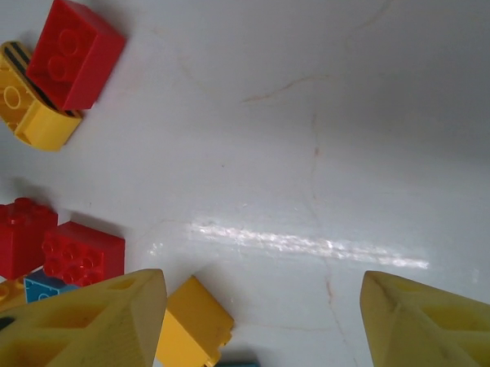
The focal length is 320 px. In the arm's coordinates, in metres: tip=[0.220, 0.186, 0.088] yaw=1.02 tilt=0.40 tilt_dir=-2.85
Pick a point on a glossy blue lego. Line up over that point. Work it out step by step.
Glossy blue lego: pixel (41, 286)
Going straight down, the gripper lands at: (308, 209)
Offset right in the picture ~ -0.174 m
Offset up in the picture ~ -0.067 m
Picture right, in the arm's axes = (cos(yaw), sin(yaw)) = (cos(1.02), sin(1.02)) = (0.523, 0.852)
Picture up, in the arm's axes = (-sin(yaw), cos(yaw)) = (-0.852, 0.523)
Move = offset right * picture right + offset up * picture up = -0.174 * (0.523, 0.852) + (-0.067) * (-0.852, 0.523) = (-0.034, -0.183) m
Goal = tip + move = (0.220, 0.186) + (-0.034, -0.183) = (0.186, 0.003) m
Length of the move = sqrt((-0.034)**2 + (-0.183)**2) = 0.186 m
Lined up already (within 0.02 m)? 0.186 >= 0.02, so no
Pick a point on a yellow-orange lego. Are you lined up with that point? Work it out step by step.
Yellow-orange lego: pixel (198, 325)
Going straight down, the gripper lands at: (308, 209)
Offset right in the picture ~ -0.054 m
Offset up in the picture ~ -0.066 m
Picture right, in the arm's axes = (cos(yaw), sin(yaw)) = (cos(1.02), sin(1.02)) = (0.523, 0.852)
Picture up, in the arm's axes = (-sin(yaw), cos(yaw)) = (-0.852, 0.523)
Move = offset right * picture right + offset up * picture up = -0.054 * (0.523, 0.852) + (-0.066) * (-0.852, 0.523) = (0.028, -0.081) m
Goal = tip + move = (0.220, 0.186) + (0.028, -0.081) = (0.248, 0.105) m
Length of the move = sqrt(0.028**2 + (-0.081)**2) = 0.086 m
Lined up (within 0.02 m)? 0.086 >= 0.02, so no
